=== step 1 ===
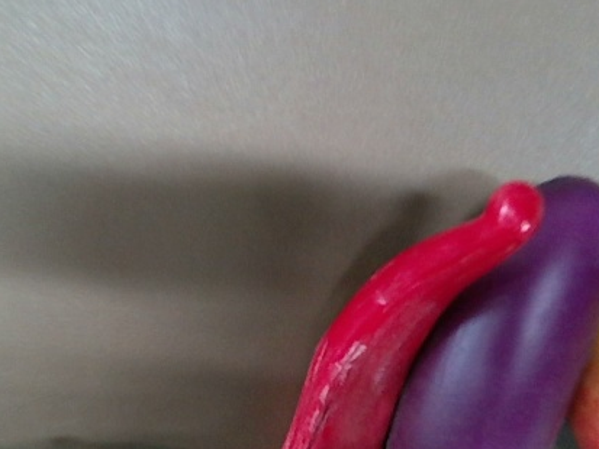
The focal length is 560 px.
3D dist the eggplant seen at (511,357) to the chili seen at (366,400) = 3.6 cm.
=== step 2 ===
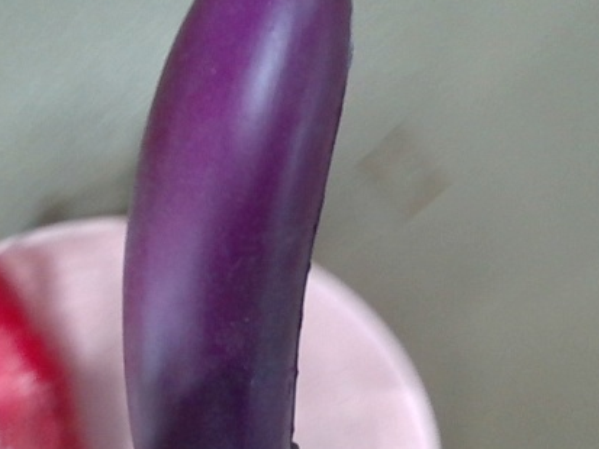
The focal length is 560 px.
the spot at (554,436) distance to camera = 22.9 cm.
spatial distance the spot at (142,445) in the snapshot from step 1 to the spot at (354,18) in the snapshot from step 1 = 13.1 cm.
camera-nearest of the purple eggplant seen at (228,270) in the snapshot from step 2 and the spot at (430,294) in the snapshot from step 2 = The purple eggplant seen at (228,270) in the snapshot from step 2.
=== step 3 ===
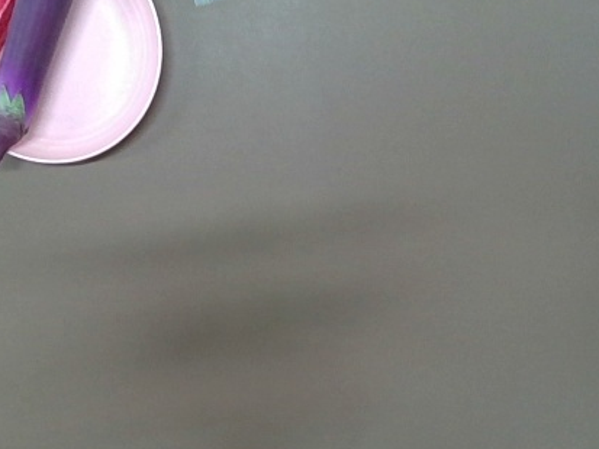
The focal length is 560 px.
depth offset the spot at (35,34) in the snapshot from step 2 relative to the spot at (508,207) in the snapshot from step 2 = -4.7 cm.
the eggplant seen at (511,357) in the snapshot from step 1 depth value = 13.2 cm.
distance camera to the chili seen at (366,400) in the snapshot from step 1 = 14.0 cm.
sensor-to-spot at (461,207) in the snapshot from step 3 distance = 56.6 cm.
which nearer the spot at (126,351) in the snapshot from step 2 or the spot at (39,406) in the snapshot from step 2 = The spot at (126,351) in the snapshot from step 2.
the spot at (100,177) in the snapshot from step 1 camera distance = 14.1 cm.
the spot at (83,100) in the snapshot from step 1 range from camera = 13.7 cm.
